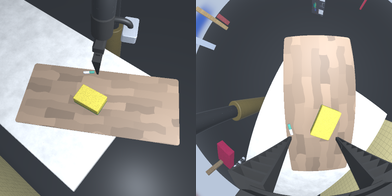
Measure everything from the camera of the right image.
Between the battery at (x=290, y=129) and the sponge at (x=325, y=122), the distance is 5.0 in.
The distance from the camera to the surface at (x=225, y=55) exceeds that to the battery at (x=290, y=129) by 44.7 in.
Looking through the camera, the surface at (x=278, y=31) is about 48.4 in away.
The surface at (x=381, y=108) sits 40.1 in from the camera.
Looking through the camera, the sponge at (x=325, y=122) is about 10.7 in away.
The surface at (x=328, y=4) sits 40.3 in from the camera.
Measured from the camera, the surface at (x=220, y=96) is 60.1 in away.
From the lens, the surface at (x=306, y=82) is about 12.1 in away.
